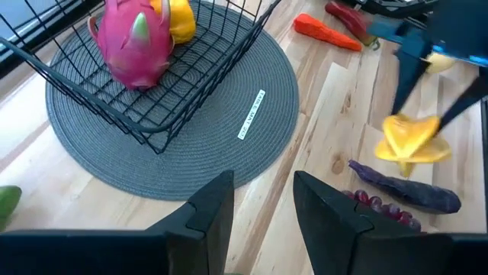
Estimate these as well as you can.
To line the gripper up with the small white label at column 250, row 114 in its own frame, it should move 0.4 cm to the left and 3.7 cm down.
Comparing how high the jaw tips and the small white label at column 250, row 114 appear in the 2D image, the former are lower.
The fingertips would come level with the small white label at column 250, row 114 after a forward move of 26.8 cm.
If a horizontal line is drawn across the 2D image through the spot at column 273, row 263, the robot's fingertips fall above it.
